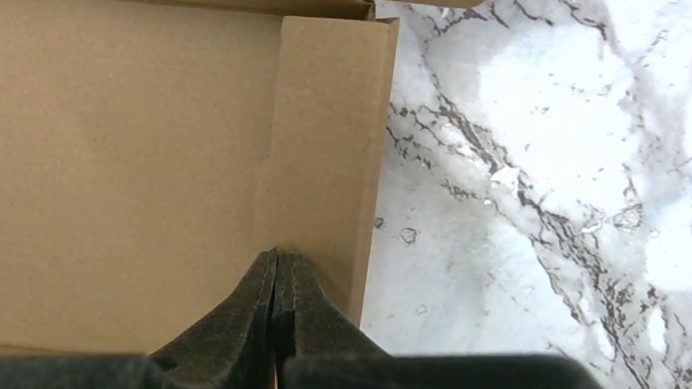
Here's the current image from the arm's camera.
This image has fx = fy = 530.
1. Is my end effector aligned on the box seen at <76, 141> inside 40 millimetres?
Nope.
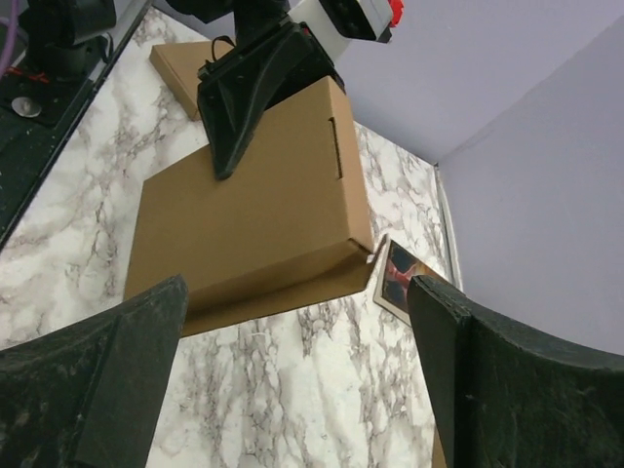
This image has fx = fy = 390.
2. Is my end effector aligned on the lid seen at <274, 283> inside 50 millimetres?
Nope.
